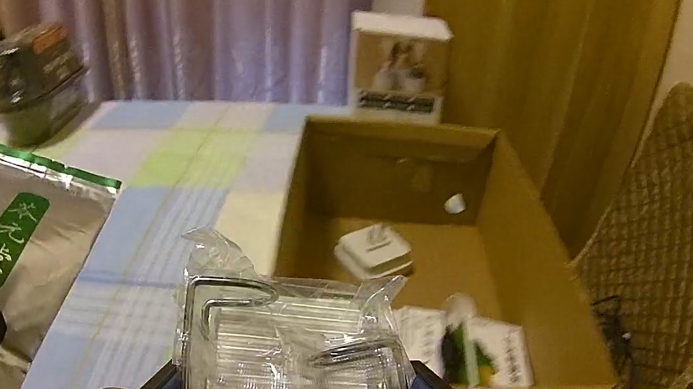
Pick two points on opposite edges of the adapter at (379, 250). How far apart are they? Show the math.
Physical size ≈ 7.8 cm
Opposite edges: (335, 256), (411, 247)
Size in pixels = √((411 - 335)² + (256 - 247)²) = 77 px
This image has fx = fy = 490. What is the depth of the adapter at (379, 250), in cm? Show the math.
Depth = focal length × physical size / size in pixels = 490 × 7.8 / 77 = 49.6 cm
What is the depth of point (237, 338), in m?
0.137
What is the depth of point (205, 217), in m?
0.579
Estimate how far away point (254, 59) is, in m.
1.639
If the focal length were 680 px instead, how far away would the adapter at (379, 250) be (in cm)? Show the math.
Depth = focal length × physical size / size in pixels = 680 × 7.8 / 77 = 68.9 cm
